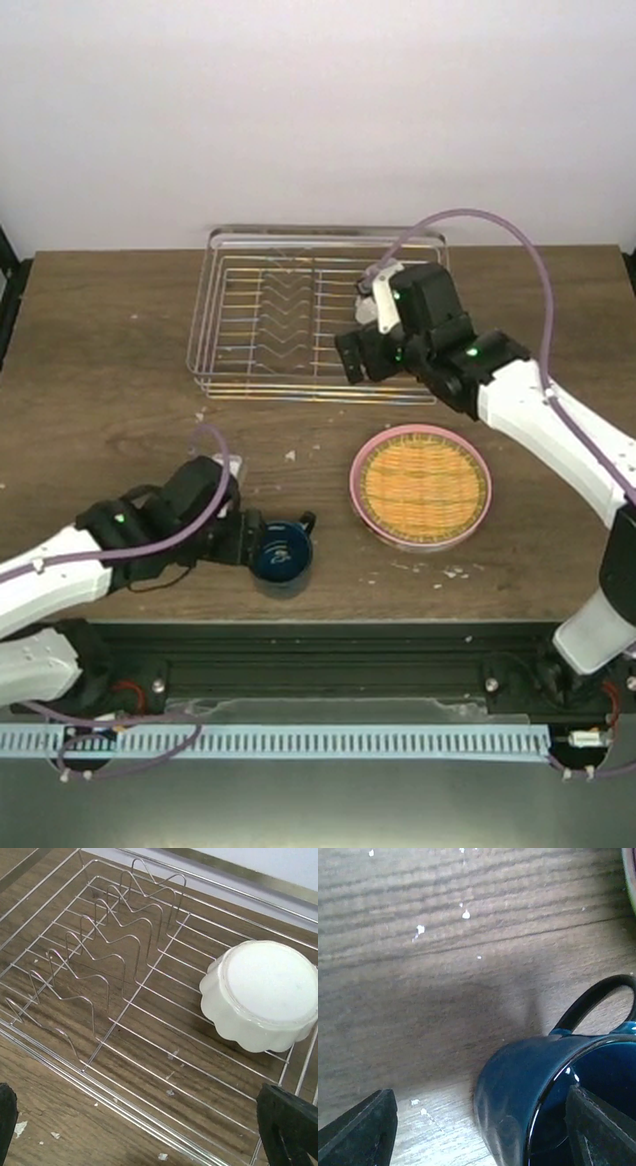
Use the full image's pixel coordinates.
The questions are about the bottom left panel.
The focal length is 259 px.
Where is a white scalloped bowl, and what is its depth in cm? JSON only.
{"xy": [263, 993], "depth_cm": 27.8}
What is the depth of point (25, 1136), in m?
0.282
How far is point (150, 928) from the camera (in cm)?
40.6
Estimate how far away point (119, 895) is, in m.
0.432
